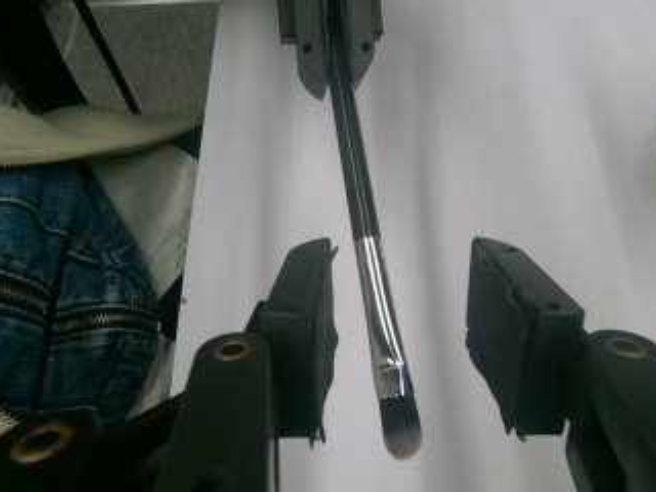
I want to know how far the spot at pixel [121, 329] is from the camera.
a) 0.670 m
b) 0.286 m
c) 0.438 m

b

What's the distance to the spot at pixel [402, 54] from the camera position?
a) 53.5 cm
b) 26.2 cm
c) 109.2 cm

b

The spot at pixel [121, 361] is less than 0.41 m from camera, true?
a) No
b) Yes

b

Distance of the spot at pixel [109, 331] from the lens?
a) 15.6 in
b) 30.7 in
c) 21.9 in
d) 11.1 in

d

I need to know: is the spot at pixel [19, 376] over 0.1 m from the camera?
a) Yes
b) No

a

